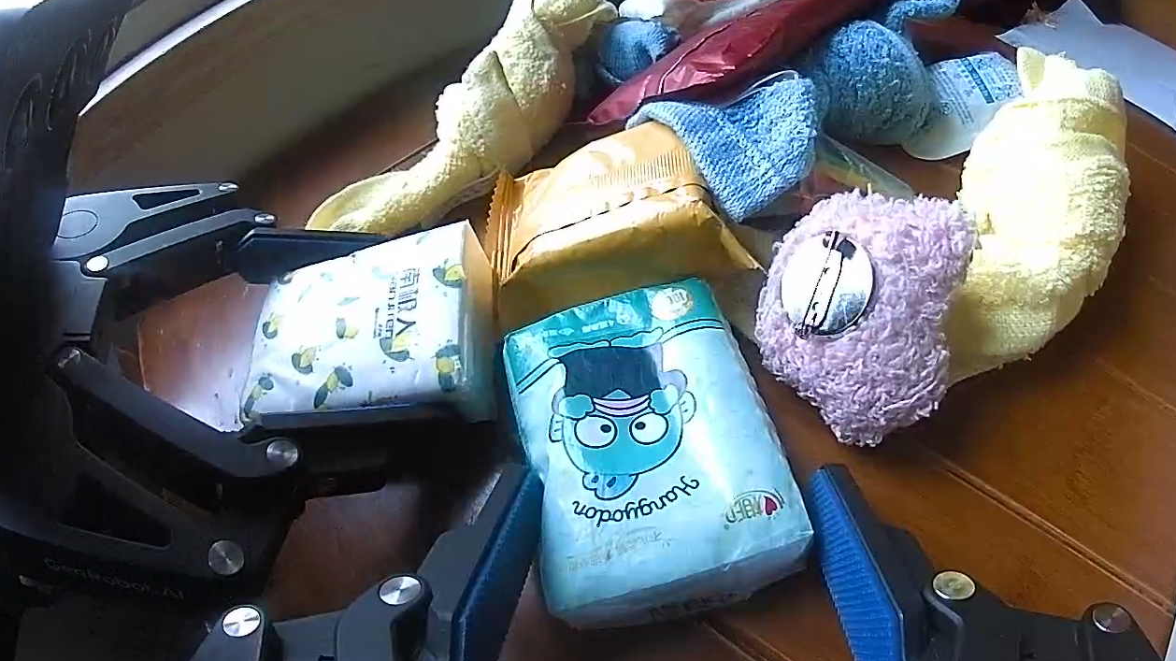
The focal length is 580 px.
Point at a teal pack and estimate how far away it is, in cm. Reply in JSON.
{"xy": [674, 509], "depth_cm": 10.7}
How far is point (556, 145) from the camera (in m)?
0.224
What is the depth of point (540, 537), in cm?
11.0
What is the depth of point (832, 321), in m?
0.121
